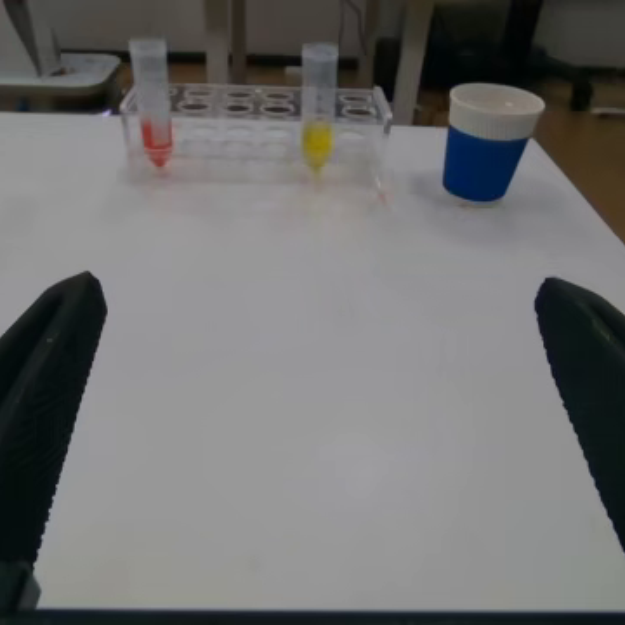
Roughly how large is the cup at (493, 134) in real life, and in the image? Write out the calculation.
Real size ≈ 10.3 cm
Edge pixels: (488, 201), (498, 85)
Size in pixels = sqrt((498 - 488)^2 + (201 - 85)^2) = 116 px
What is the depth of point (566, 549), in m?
0.270
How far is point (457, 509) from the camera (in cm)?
28.5
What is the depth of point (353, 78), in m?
3.176
